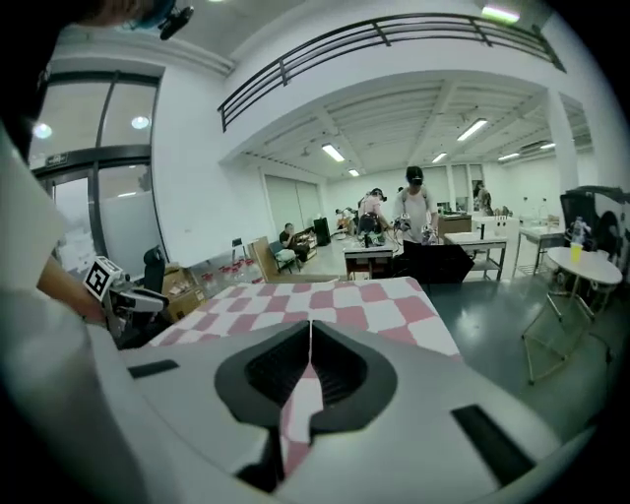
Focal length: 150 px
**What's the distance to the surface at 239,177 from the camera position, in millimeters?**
2904 mm or so.

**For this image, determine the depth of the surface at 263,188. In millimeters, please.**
The surface at 263,188 sits about 3532 mm away.

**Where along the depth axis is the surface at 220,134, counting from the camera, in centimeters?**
That's 236.1 cm.

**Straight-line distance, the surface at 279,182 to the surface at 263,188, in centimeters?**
It's about 100.4 cm.

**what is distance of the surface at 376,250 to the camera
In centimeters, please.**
The camera is 167.1 cm from the surface at 376,250.

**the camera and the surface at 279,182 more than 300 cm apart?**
yes

